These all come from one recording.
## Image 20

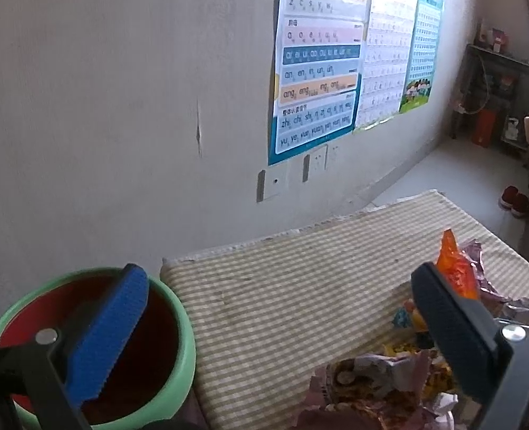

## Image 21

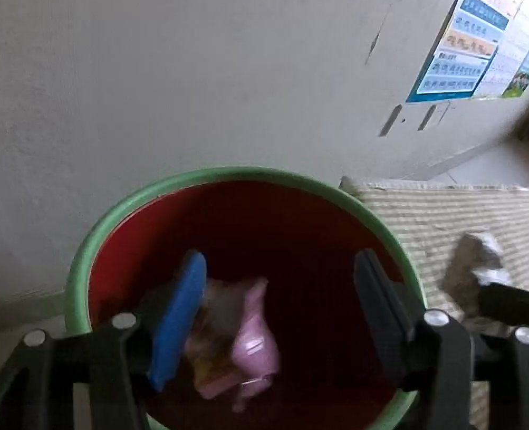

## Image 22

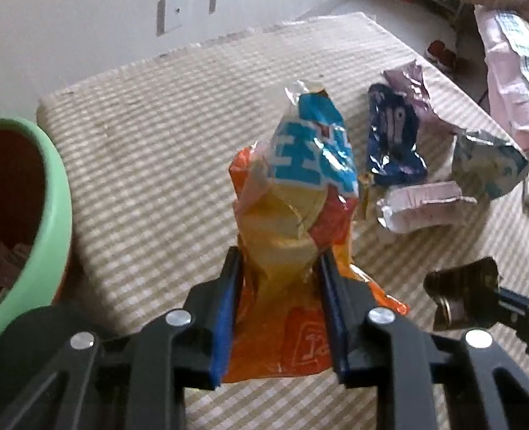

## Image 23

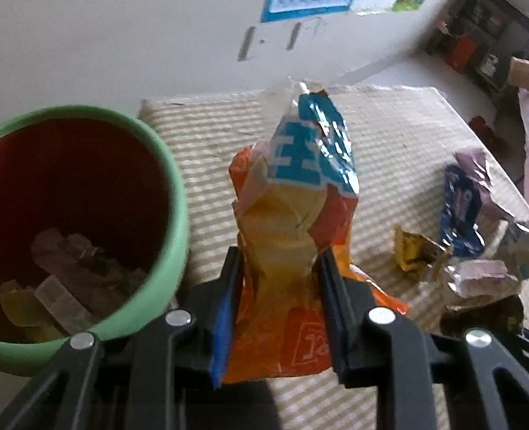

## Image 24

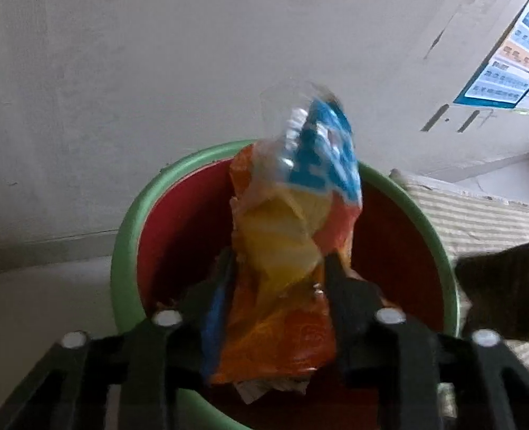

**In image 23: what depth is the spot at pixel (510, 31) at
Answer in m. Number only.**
1.606

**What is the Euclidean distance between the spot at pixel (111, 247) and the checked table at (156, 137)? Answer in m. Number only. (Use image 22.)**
0.110

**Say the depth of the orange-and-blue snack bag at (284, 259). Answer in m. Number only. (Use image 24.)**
0.106

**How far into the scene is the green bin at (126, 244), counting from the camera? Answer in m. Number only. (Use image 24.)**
0.165

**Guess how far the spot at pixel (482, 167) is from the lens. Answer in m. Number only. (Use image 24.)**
1.122

